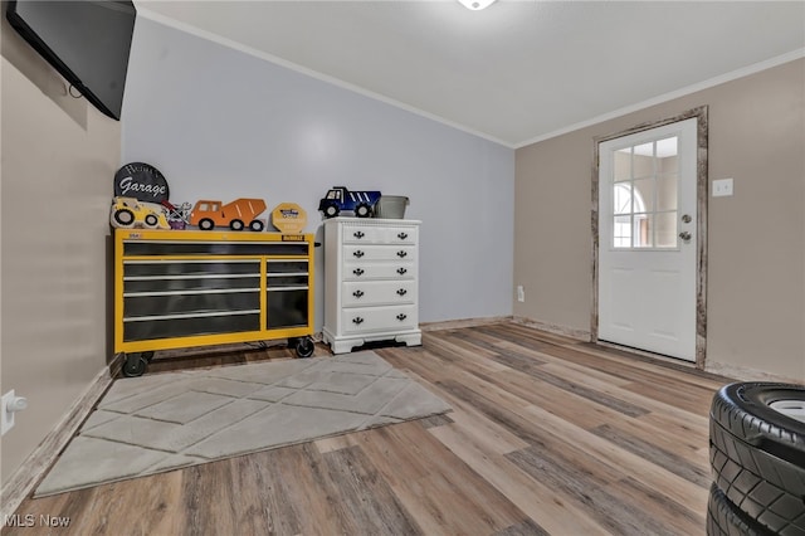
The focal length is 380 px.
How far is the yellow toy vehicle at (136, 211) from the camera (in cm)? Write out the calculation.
Edge pixels: (110, 212), (167, 214)
Physical span ≈ 35.6 cm
Span in the image = √((167 - 110)² + (214 - 212)²) = 57 px
Distance = focal length × physical span / span in the image = 380 × 35.6 / 57 = 237.3 cm
